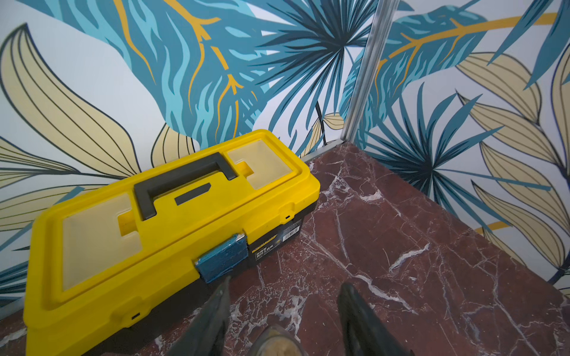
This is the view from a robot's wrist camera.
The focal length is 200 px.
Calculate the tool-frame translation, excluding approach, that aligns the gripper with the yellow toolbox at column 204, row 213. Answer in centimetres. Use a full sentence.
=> It's 10.2 centimetres to the left and 6.6 centimetres down in the gripper's frame.
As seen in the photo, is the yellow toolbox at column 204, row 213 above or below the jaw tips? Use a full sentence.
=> The yellow toolbox at column 204, row 213 appears above the jaw tips in the photo.
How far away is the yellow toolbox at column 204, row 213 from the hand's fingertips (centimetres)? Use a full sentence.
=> The Euclidean distance from the gripper fingertips to the yellow toolbox at column 204, row 213 is 19.1 centimetres.
